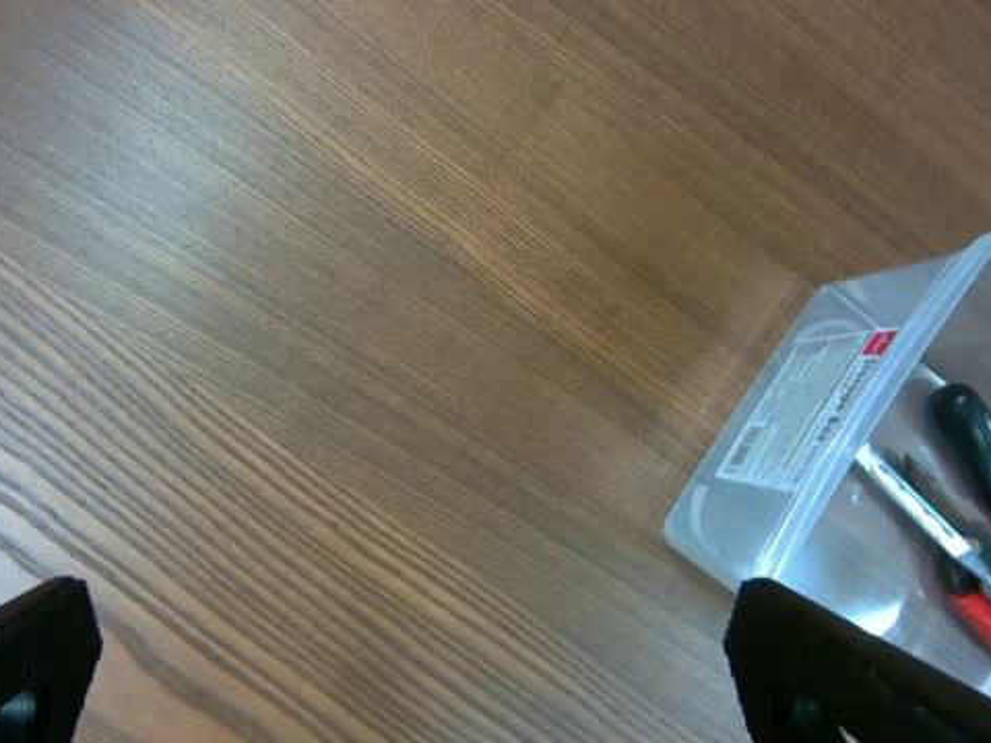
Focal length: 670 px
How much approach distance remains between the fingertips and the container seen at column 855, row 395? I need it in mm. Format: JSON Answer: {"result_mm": 153}
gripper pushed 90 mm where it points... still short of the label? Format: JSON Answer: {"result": true}
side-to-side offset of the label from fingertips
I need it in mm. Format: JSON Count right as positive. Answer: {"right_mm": 164}
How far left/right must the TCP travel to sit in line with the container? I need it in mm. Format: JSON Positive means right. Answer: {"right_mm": 168}
